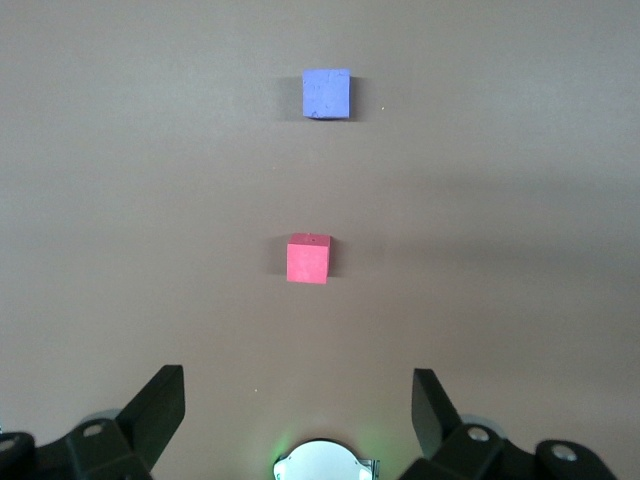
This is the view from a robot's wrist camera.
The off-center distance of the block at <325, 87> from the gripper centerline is 1.3 centimetres to the right.
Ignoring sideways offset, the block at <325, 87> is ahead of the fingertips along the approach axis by 36.2 centimetres.
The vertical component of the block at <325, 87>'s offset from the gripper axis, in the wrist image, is 23.6 centimetres up.
